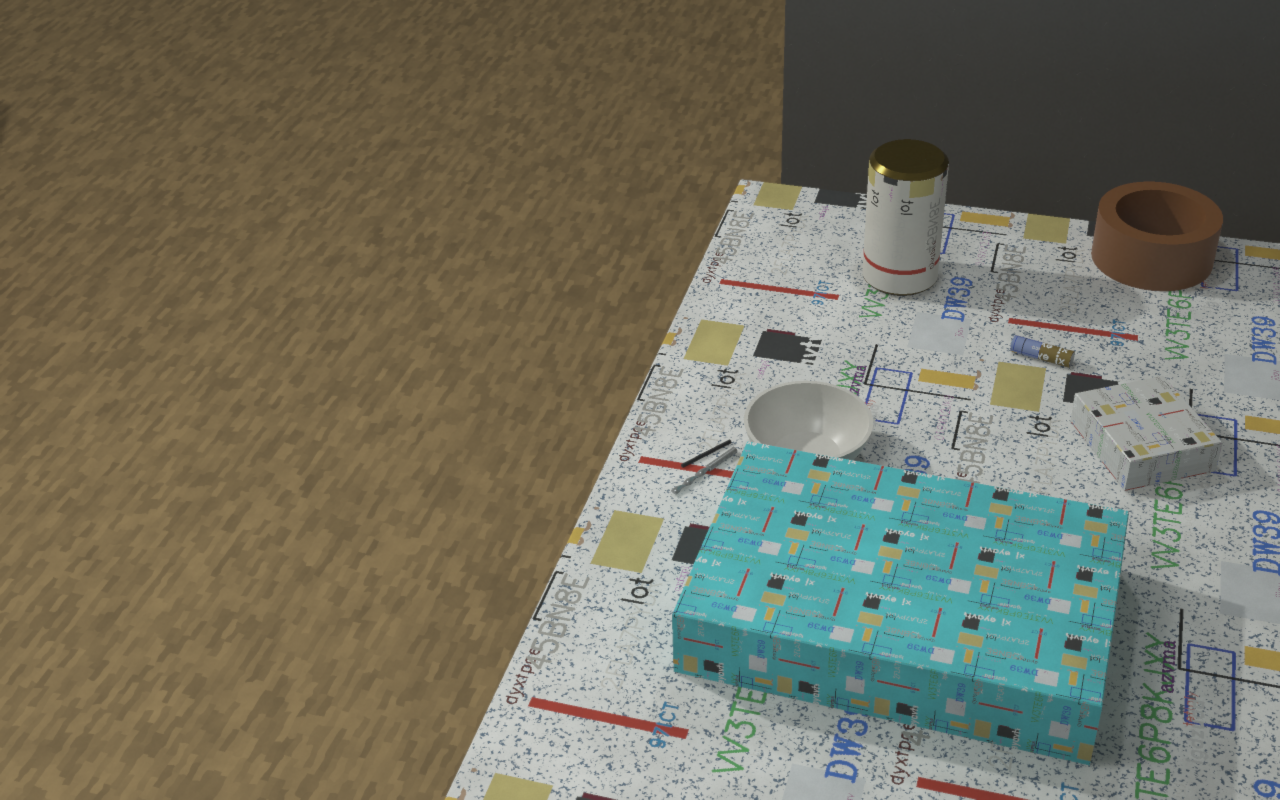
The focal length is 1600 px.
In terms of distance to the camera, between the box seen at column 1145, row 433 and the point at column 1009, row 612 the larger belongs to the box seen at column 1145, row 433.
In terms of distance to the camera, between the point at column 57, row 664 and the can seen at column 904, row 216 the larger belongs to the point at column 57, row 664.
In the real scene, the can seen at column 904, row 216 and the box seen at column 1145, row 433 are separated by 28 centimetres, point to point.
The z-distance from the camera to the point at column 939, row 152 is 135 centimetres.
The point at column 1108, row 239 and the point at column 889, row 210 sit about 20 centimetres from each other.
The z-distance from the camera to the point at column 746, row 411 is 122 centimetres.
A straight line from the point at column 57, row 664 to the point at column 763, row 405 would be 151 centimetres long.
